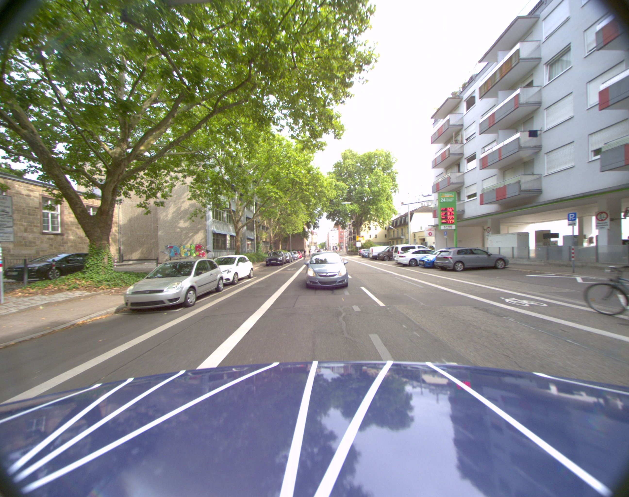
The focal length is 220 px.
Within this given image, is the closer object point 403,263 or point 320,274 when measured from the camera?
point 320,274

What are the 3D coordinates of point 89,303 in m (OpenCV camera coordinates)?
(-7.66, 1.79, 7.50)

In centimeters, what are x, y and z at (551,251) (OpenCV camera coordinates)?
(1562, 2, 1466)

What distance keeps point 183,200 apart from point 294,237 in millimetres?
49423

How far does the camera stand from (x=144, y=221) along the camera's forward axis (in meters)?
26.4

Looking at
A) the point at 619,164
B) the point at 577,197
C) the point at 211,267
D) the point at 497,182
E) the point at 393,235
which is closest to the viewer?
the point at 211,267

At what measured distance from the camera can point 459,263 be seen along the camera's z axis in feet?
44.8

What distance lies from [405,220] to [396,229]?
6.58m

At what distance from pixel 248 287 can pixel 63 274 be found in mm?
10461

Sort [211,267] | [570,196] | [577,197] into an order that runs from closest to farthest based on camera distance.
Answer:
[211,267] < [577,197] < [570,196]

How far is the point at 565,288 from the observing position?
8.30 metres

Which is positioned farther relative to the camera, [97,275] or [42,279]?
[42,279]

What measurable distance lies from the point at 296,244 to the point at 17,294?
67.4 m

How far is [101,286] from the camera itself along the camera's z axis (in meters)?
8.61

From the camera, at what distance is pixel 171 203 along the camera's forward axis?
26.3 m

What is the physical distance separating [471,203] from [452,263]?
35.4 feet

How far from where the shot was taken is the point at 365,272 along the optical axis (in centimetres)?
1479

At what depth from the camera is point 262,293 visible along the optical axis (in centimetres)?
890

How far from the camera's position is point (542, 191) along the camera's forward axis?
1412 cm

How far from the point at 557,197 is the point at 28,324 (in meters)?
23.7

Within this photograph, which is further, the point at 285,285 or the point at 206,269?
the point at 285,285

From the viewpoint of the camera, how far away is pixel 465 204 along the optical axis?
2172cm

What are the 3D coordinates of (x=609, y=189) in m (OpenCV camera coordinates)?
(13.98, -2.93, 10.50)
